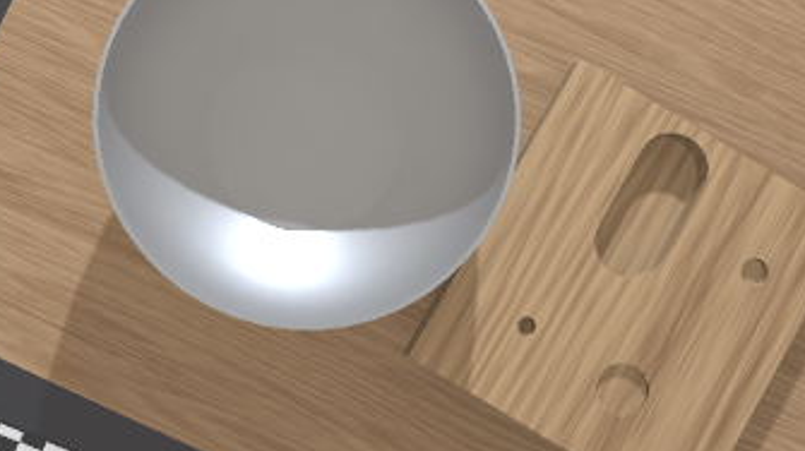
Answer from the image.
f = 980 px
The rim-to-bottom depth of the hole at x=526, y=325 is 0.9 cm.
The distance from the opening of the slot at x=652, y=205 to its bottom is 1.3 cm.
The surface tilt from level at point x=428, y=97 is 35°.
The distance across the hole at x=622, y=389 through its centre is 2.5 cm.
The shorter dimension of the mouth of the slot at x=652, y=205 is 3.6 cm.
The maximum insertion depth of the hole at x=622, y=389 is 0.3 cm.
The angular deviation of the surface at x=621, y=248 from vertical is 90°.
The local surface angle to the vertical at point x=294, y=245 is 59°.
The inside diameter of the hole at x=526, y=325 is 0.9 cm.
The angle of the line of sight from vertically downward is 8°.
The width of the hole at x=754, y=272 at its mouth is 1.4 cm.
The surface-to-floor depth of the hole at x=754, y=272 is 0.5 cm.
